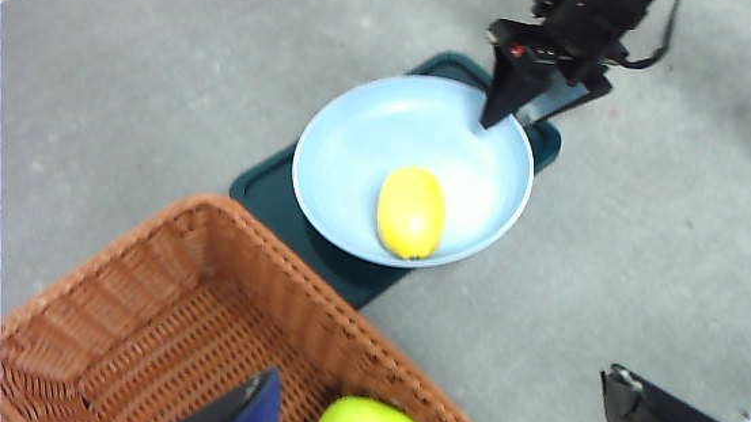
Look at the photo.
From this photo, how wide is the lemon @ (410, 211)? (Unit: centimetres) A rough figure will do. I'd say 5 cm.
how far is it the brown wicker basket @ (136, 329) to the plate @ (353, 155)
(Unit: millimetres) It comes to 228 mm.
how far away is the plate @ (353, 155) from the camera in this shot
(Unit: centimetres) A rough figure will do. The depth is 56 cm.
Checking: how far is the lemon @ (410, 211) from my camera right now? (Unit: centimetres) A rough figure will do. The lemon @ (410, 211) sits about 47 cm away.
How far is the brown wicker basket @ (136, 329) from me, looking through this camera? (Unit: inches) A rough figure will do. It's 18 in away.
